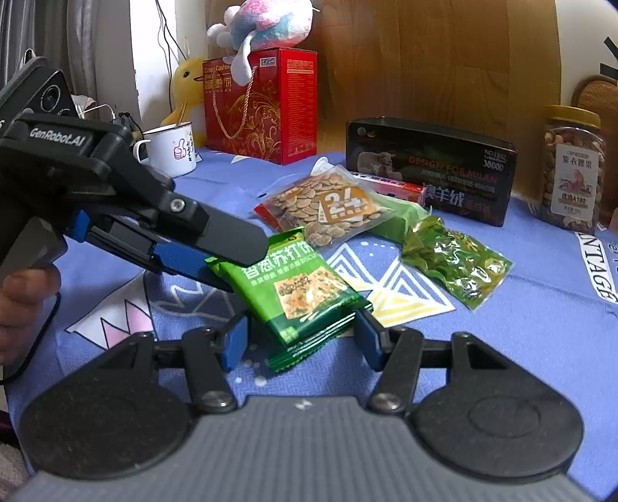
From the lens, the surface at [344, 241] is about 9 inches away.
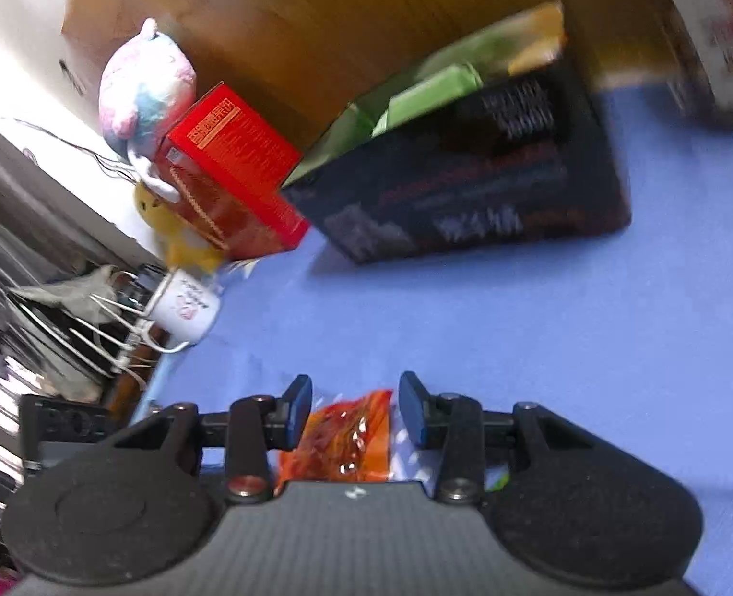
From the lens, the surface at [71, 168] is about 22 inches away.
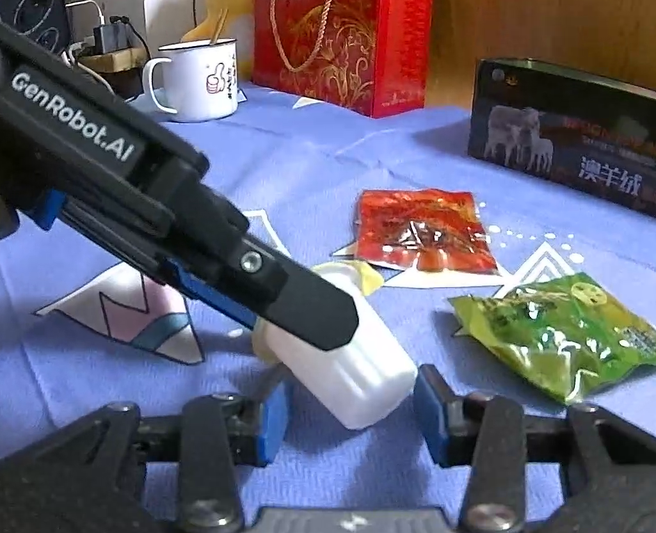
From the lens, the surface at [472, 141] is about 15 inches away.
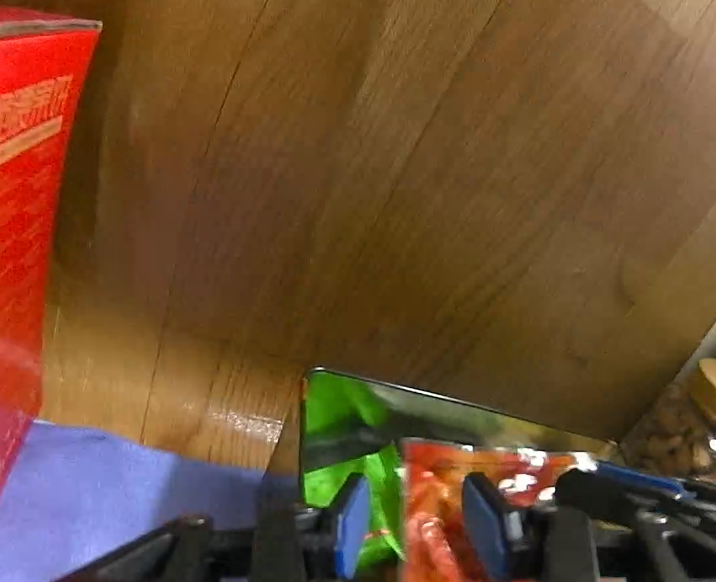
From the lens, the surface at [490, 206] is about 9 inches away.
